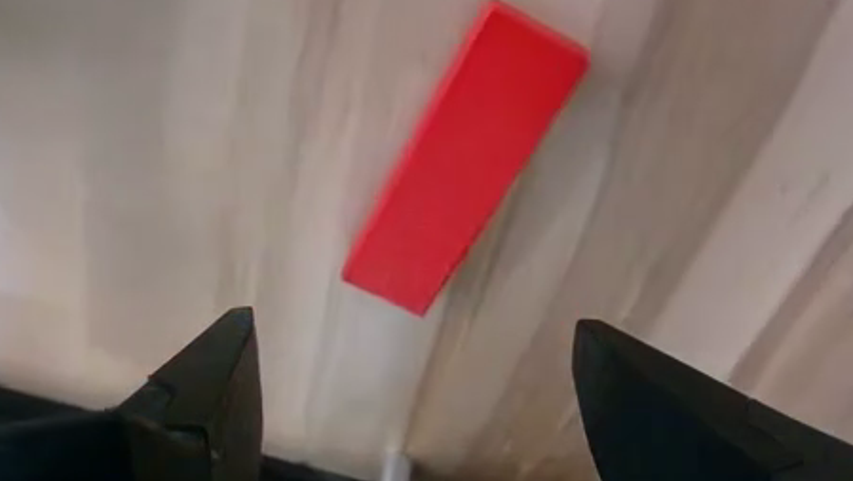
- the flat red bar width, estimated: 1.1 in.
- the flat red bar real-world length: 3.4 in.
